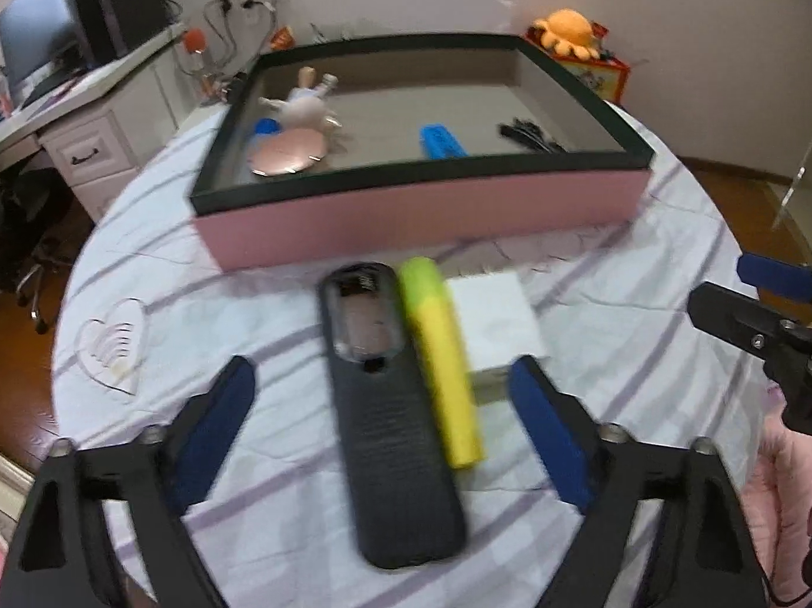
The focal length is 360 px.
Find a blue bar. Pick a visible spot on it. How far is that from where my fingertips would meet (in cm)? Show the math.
Where the fingertips would meet: pixel (378, 355), depth ≈ 13.1 cm
Blue bar: pixel (440, 142), depth ≈ 25.1 cm
Forward = object depth − fingertip depth = 25.1 − 13.1 = 12.0 cm
Right of the fingertips ≈ 4.5 cm
Down from the fingertips ≈ -12.1 cm
Total distance = √(forward² + right² + down²) = √(12.0² + 4.5² + (-12.1)²) = 17.6 cm
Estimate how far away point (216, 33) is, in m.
0.956
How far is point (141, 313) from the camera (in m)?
0.189
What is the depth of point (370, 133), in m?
0.291
